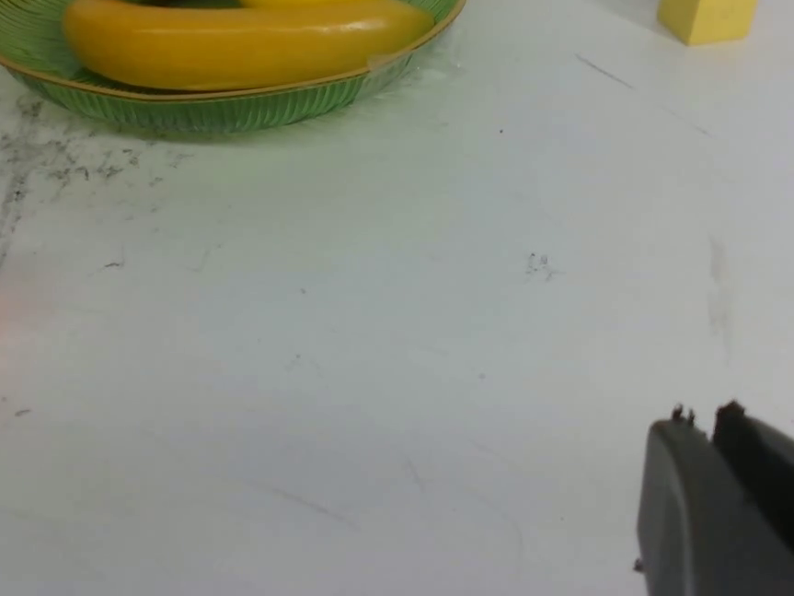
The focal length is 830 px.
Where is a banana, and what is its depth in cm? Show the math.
Location: (154, 46)
Opposite edges: (66, 38), (405, 47)
Size in pixels = √((405 - 66)² + (47 - 38)²) = 339 px
True size ≈ 15.8 cm
Distance from the camera = focal length · true size / size in pixels = 830 · 15.8 / 339 = 38.7 cm
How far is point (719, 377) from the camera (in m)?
0.272
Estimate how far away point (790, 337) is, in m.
0.284
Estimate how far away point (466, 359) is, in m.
0.279
